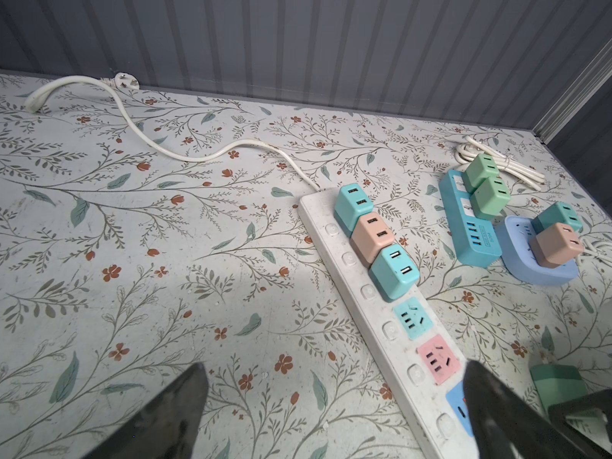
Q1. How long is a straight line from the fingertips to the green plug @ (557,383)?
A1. 33.8 cm

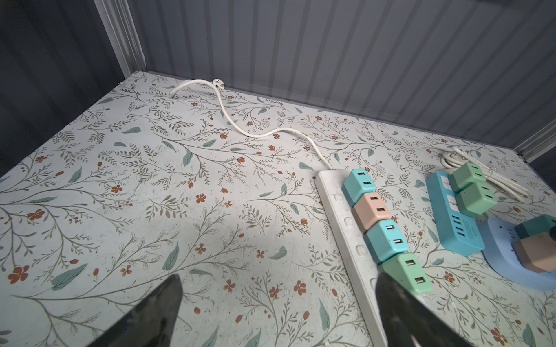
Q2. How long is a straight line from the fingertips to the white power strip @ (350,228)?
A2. 23.5 cm

